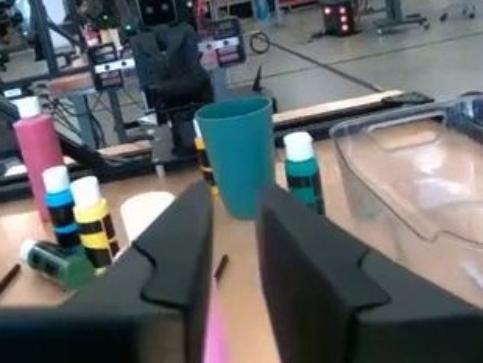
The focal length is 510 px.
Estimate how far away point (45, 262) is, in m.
0.507
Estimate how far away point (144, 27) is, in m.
0.609
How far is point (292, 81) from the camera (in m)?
4.469
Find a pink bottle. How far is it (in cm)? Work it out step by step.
Location: (35, 131)
Edge pixels: (25, 163), (61, 153)
Size in the image = sqrt((61 - 25)**2 + (163 - 153)**2) = 37 px
Real size ~ 4.7 cm
Distance from the camera = focal length * real size / size in the image = 510 * 4.7 / 37 = 64.8 cm
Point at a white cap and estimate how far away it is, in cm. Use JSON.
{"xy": [298, 142], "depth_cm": 49.4}
